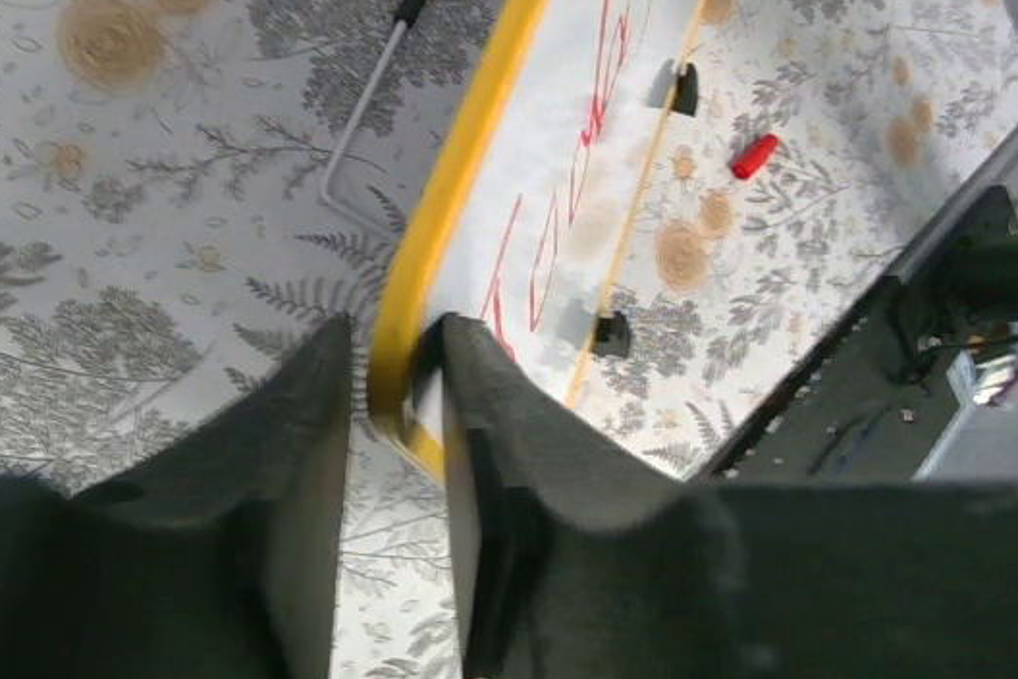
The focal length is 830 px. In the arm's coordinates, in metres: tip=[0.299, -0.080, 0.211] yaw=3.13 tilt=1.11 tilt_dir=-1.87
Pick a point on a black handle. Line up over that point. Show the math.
Black handle: at (376, 81)
Spot straight below the gripper: (396, 336)
Offset right in the image: about 0.097 m, ignoring height (the point only appears left of the landing spot because of the viewpoint)
Offset up in the image: about 0.124 m
Image right, in the arm's axes = (cos(yaw), sin(yaw)) = (cos(3.13), sin(3.13)) = (-1.000, 0.012)
Image up, in the arm's axes = (-sin(yaw), cos(yaw)) = (-0.012, -1.000)
Move = offset right * image right + offset up * image up = 0.097 * (-1.000, 0.012) + 0.124 * (-0.012, -1.000) = (-0.098, -0.123) m
New position = tip + move = (0.299, -0.080) + (-0.098, -0.123) = (0.201, -0.203) m
Length of the move = sqrt((-0.098)^2 + (-0.123)^2) = 0.157 m
Lined up to begin with (within 0.02 m)? 0.157 >= 0.02, so no
